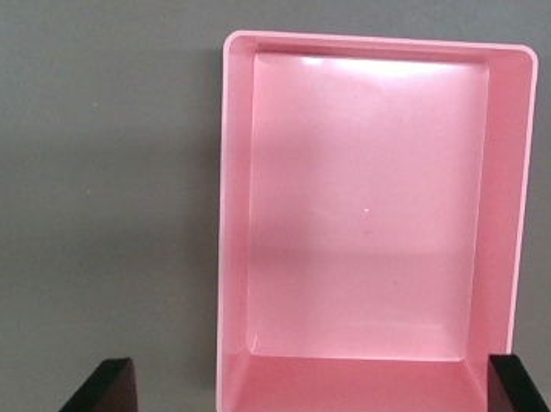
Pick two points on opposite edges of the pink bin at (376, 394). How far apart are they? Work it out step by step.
Actual span ≈ 24.4 cm
Opposite edges: (220, 226), (520, 237)
Span in pixels = √((520 − 220)² + (237 − 226)²) = 300 px
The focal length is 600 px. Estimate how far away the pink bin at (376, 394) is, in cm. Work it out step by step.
Distance from the camera = focal length × actual span ÷ span in pixels = 600 × 24.4 ÷ 300 = 48.8 cm
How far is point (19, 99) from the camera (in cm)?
54.5
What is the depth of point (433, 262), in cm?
57.8
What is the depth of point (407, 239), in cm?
57.4
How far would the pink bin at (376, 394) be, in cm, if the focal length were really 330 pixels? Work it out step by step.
Distance from the camera = focal length × actual span ÷ span in pixels = 330 × 24.4 ÷ 300 = 26.8 cm
